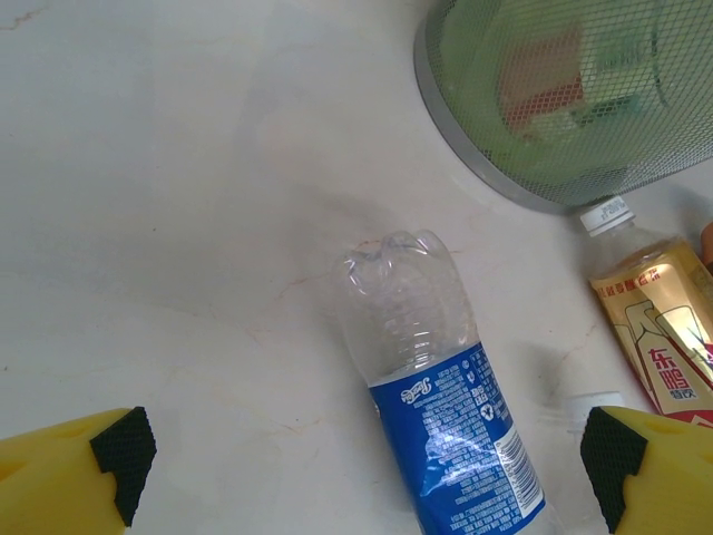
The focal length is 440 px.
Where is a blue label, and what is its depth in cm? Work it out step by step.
Pixel: (451, 412)
Opposite edges: (403, 476), (515, 431)
Apparent size = √((515 − 403)² + (476 − 431)²) = 121 px
Actual size ≈ 5.4 cm
Depth = focal length × actual size / apparent size = 440 × 5.4 / 121 = 19.6 cm
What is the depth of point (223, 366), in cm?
20.3
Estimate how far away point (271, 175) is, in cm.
24.8
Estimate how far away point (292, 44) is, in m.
0.289
